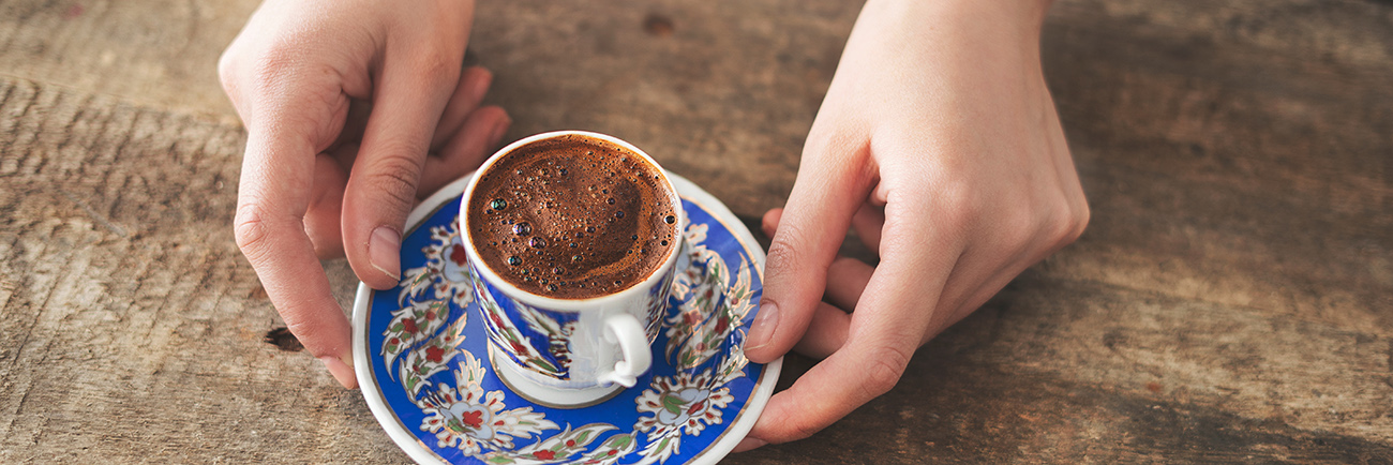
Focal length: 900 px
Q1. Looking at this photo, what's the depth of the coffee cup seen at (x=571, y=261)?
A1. 23.2 centimeters

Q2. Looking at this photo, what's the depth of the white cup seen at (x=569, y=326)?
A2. 22.7 centimeters

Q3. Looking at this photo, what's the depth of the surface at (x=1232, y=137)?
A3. 34.6 centimeters

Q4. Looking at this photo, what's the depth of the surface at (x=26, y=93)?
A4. 31.1 centimeters

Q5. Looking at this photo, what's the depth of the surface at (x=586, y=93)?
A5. 34.1 centimeters

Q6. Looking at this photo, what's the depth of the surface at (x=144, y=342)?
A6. 27.1 centimeters

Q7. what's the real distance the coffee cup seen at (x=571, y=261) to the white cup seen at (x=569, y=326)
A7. 1.7 centimeters

